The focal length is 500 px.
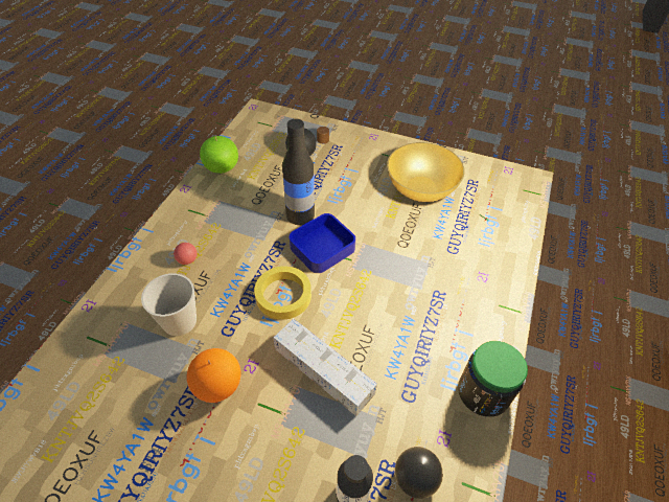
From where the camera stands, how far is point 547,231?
6.817 ft

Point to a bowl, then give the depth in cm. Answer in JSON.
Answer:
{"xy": [424, 170], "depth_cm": 113.4}

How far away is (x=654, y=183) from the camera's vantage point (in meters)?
2.27

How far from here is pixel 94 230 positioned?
204.5 centimetres

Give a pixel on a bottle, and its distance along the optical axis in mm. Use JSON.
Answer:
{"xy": [353, 480], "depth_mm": 608}

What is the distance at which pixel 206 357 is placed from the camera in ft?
2.50

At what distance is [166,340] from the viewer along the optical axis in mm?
862

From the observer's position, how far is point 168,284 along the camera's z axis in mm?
860

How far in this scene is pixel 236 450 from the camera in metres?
0.75

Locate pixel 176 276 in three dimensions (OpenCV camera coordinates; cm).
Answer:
(-26.8, 4.3, 84.8)

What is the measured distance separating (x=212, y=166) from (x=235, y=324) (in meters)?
0.39

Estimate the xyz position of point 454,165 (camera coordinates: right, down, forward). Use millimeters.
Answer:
(262, -187, 1097)

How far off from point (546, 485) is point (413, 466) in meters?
1.00

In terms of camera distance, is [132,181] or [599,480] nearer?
[599,480]

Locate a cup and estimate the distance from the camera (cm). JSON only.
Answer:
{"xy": [170, 300], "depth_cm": 88.3}

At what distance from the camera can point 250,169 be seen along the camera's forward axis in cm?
114.1

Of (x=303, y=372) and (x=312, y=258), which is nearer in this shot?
(x=303, y=372)

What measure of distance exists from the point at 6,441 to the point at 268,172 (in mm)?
695

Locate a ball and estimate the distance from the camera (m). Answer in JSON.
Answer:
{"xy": [418, 472], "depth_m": 0.669}

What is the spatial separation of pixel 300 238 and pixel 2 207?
174.5 centimetres

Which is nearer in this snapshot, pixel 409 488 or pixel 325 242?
pixel 409 488
